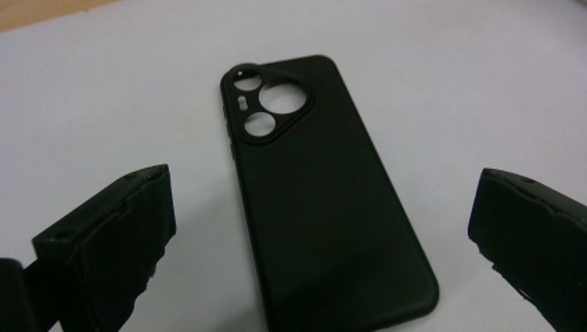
the case near (326, 201) vs the surface at (550, 75) closest: The case near (326, 201).
estimated depth of the surface at (388, 188): 15.3 cm.
the surface at (273, 112) distance to camera: 17.9 cm.
